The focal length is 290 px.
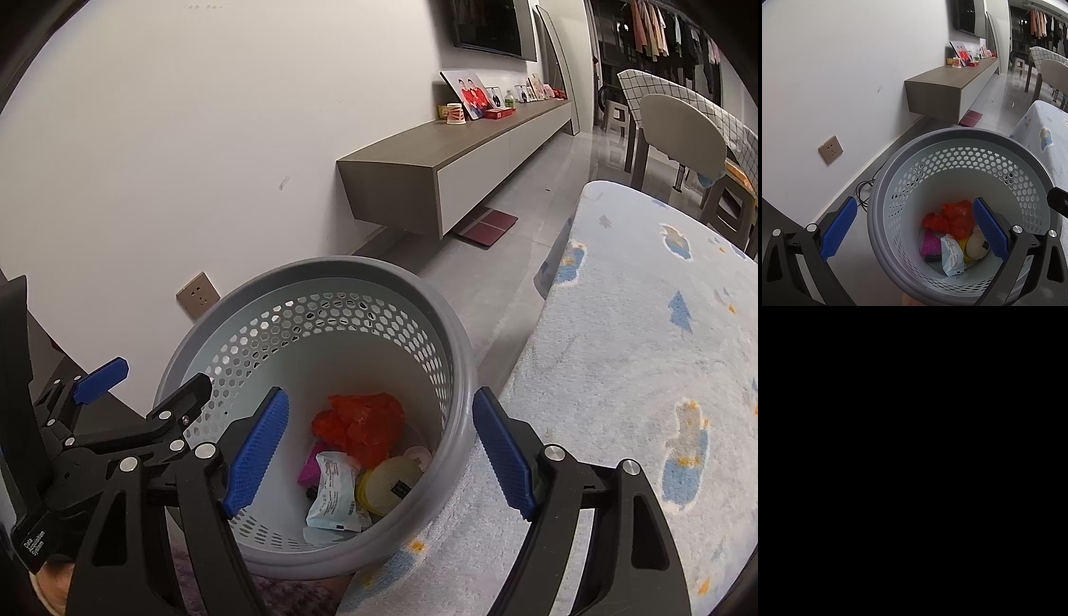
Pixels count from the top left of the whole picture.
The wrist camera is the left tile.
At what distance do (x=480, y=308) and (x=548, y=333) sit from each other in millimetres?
625

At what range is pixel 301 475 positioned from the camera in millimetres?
363

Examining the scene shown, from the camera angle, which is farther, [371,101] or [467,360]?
[371,101]

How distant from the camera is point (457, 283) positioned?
0.872 meters

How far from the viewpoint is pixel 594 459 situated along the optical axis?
0.126 m

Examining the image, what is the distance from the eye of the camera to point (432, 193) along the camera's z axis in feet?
2.062

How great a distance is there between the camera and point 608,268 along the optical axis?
22.0 centimetres

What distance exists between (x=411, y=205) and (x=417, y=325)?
1.801 ft

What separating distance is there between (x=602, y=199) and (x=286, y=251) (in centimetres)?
73.2

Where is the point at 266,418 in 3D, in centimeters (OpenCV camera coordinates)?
(-4.0, 3.4, 9.4)

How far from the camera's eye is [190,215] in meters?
0.509

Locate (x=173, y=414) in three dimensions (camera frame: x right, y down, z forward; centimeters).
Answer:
(-9.8, 4.3, 10.7)

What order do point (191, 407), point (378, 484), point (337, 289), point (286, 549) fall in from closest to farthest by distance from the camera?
point (191, 407)
point (286, 549)
point (337, 289)
point (378, 484)

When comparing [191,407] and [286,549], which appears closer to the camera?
[191,407]

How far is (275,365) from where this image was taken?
328mm

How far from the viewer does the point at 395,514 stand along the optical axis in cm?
11.8

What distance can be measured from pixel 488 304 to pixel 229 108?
85.1cm

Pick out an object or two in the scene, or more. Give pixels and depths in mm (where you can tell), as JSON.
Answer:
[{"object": "grey perforated basket", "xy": [332, 264], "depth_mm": 266}, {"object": "round cream puff", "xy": [392, 484], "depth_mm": 304}, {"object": "white-and-blue packet", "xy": [335, 498], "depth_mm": 292}, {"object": "pale blue patterned cover", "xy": [640, 356]}, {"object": "crumpled orange-red bag", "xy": [360, 422], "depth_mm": 336}]
